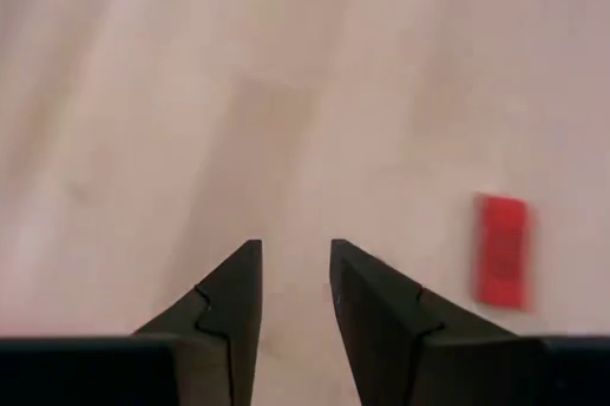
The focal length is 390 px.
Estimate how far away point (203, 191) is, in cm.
20.1
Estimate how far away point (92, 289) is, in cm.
19.8
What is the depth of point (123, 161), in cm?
21.3
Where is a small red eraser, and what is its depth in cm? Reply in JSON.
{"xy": [503, 218], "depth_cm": 17.1}
